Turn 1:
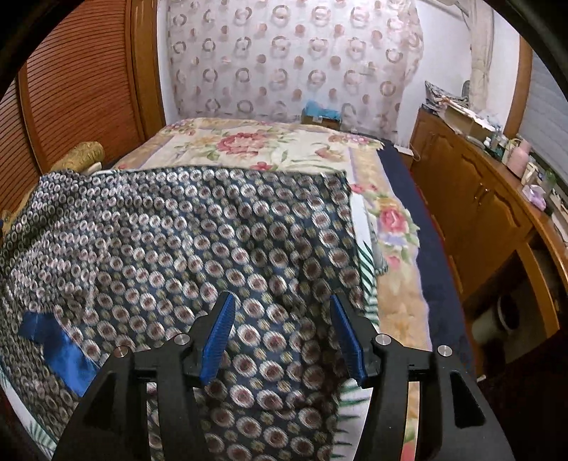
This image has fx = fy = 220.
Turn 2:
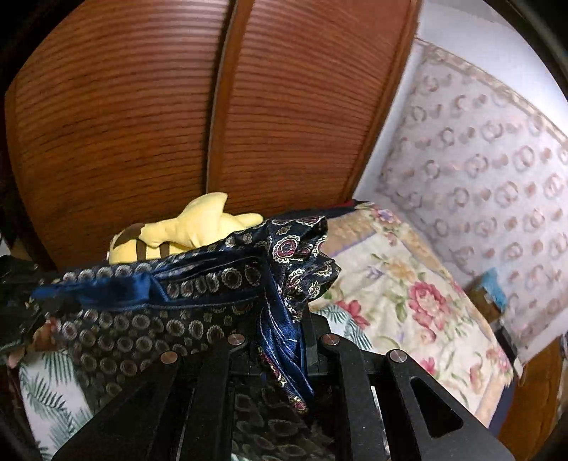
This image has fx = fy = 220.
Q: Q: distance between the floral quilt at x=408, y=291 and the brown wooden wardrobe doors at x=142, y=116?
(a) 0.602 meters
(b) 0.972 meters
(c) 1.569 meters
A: b
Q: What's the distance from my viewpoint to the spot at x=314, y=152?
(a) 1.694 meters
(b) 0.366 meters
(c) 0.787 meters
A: c
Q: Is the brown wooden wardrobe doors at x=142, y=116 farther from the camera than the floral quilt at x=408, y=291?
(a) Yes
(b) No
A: b
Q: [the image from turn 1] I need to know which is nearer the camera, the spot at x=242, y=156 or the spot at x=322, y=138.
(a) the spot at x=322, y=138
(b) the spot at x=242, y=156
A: b
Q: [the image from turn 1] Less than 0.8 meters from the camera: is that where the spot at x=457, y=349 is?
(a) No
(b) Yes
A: b
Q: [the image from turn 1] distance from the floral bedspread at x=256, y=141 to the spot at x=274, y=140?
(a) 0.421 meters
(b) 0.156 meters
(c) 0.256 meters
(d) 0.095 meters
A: d
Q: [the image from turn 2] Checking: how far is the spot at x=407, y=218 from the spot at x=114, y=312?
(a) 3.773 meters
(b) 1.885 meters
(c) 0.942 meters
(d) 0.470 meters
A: b
